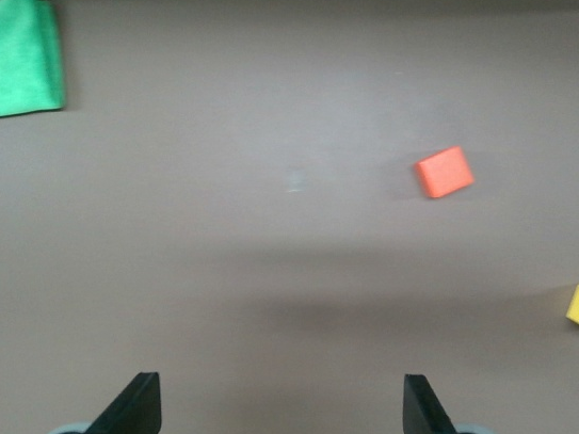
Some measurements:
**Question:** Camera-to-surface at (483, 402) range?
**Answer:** Looking through the camera, the surface at (483, 402) is about 56.0 cm away.

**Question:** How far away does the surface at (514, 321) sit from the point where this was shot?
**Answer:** The surface at (514, 321) has a depth from the camera of 54.6 cm.

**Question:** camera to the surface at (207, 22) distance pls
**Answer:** The surface at (207, 22) has a depth from the camera of 55.3 cm.

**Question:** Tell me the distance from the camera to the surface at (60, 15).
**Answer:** The range from the camera to the surface at (60, 15) is 57.3 cm.

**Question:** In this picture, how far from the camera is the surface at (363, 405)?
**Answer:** The distance between the lens and the surface at (363, 405) is 57.9 cm.

